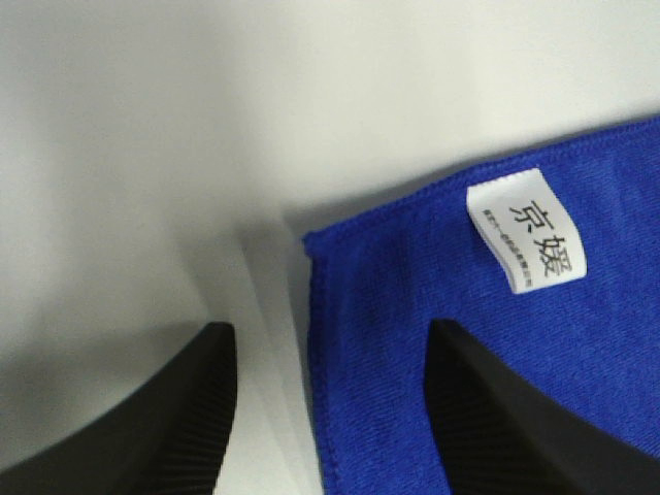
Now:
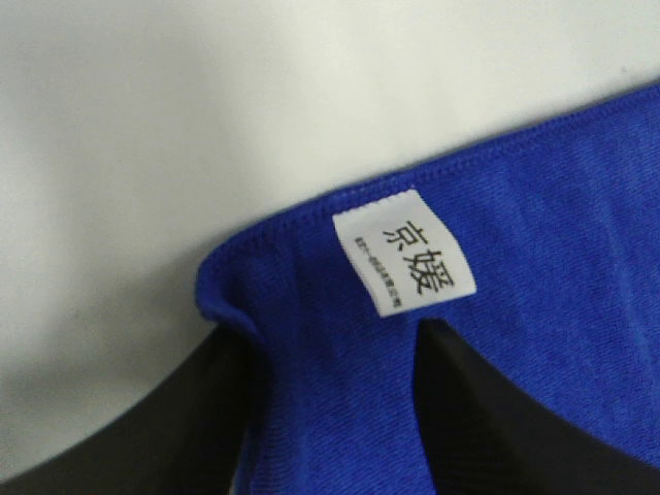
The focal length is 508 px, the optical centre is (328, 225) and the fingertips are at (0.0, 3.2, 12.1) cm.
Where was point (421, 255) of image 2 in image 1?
[548, 240]
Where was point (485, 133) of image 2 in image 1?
[598, 122]
